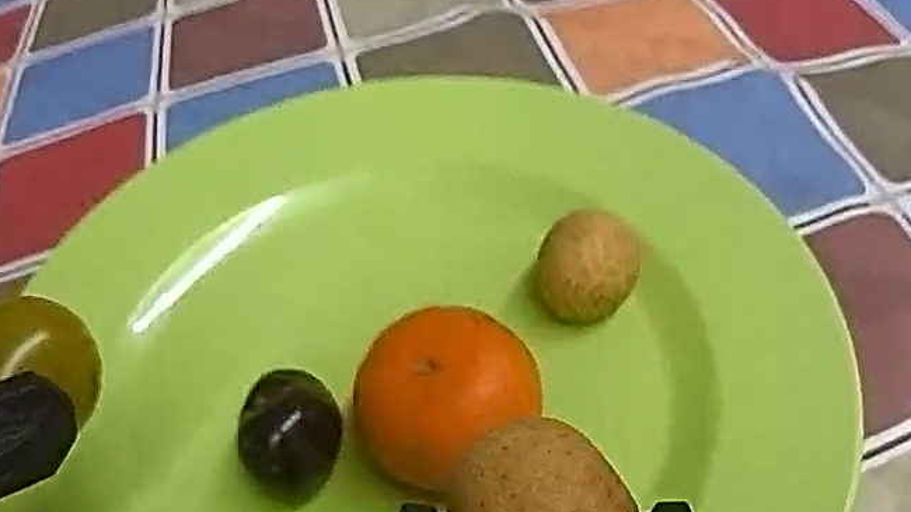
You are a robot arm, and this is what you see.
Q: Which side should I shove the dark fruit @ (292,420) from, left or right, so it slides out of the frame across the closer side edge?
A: right
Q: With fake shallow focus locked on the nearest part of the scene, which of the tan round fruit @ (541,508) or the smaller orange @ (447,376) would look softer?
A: the smaller orange
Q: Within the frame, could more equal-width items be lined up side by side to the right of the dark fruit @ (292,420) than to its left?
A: yes
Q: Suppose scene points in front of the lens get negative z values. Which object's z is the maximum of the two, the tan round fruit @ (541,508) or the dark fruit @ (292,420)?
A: the tan round fruit
